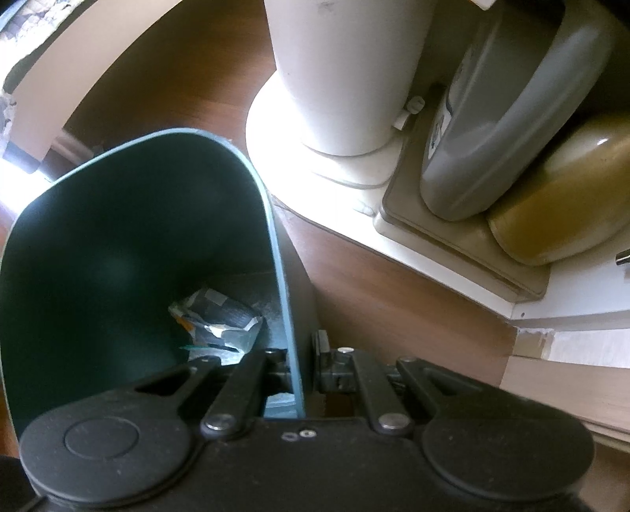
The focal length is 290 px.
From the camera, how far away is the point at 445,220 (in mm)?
316

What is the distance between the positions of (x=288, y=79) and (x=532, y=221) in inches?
12.12

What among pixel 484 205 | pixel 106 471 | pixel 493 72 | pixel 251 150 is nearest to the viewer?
pixel 106 471

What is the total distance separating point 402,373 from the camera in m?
0.086

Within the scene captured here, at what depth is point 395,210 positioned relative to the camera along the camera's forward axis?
1.055ft

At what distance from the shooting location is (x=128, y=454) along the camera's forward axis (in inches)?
1.53

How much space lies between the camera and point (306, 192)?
401 millimetres

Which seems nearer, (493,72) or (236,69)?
(493,72)

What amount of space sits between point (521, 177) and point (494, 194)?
0.130 ft

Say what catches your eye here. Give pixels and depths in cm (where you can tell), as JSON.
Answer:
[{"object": "teal bin", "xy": [272, 236]}, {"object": "dark wooden floor", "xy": [374, 284], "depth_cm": 38.9}]

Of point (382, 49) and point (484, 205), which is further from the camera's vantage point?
point (484, 205)

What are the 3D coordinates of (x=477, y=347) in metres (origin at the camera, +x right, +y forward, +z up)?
(0.240, 0.367, -0.114)

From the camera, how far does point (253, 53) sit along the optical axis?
1.557 feet

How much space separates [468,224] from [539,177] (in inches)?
4.93

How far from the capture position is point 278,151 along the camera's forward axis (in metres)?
0.414

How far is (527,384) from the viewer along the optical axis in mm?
288

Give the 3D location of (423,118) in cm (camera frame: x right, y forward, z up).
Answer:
(15.0, 33.5, 20.5)

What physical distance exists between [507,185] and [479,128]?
59 millimetres
